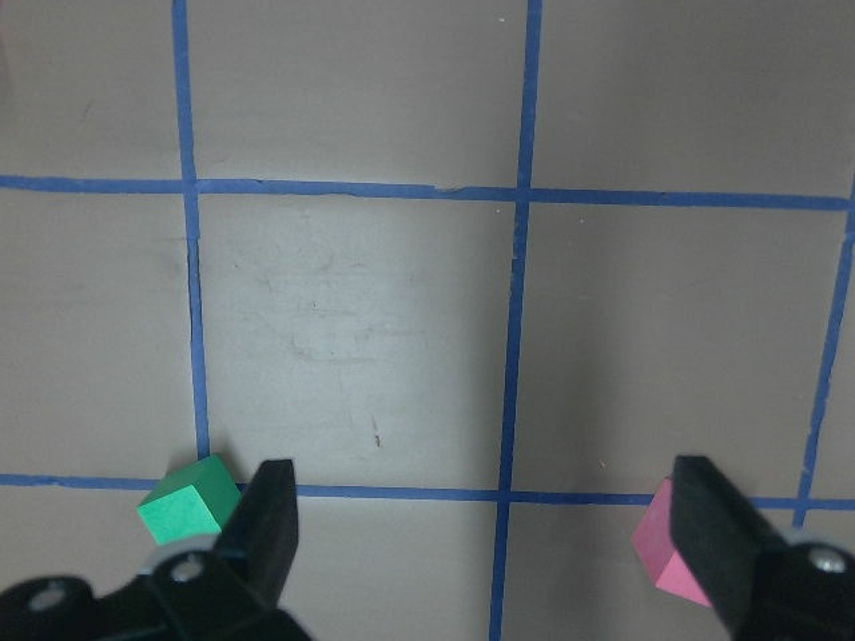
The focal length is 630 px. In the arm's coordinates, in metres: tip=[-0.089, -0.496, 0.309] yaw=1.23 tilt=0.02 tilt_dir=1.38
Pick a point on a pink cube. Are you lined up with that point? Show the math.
Pink cube: at (669, 573)
Spot straight below the gripper: (457, 286)
Offset right in the image ≈ 0.150 m
Offset up in the image ≈ -0.205 m
Image right, in the arm's axes = (cos(yaw), sin(yaw)) = (cos(1.23), sin(1.23)) = (0.334, 0.942)
Image up, in the arm's axes = (-sin(yaw), cos(yaw)) = (-0.942, 0.334)
Move = offset right × image right + offset up × image up = 0.150 × (0.334, 0.942) + (-0.205) × (-0.942, 0.334) = (0.243, 0.073) m
Goal = tip + move = (-0.089, -0.496) + (0.243, 0.073) = (0.154, -0.423) m
Distance to move = √(0.243² + 0.073²) = 0.254 m
Lined up (within 0.02 m)? 0.254 ≥ 0.02, so no
